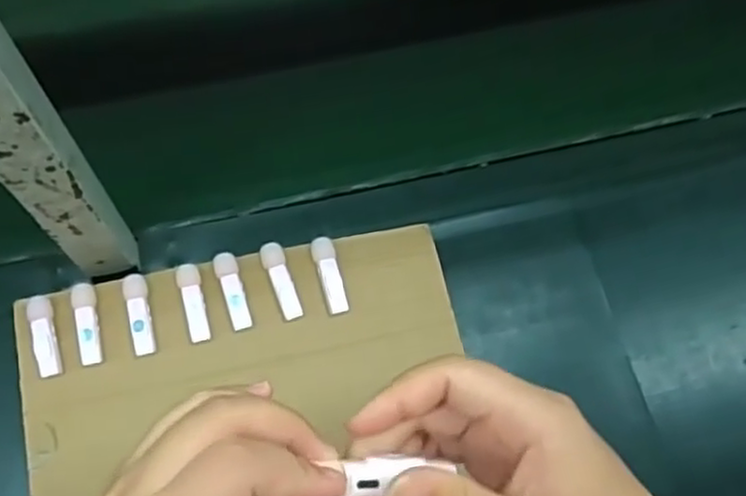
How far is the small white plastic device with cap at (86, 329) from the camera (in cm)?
56.2
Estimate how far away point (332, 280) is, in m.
0.584
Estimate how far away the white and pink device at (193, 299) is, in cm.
57.3
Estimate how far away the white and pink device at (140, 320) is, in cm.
56.6
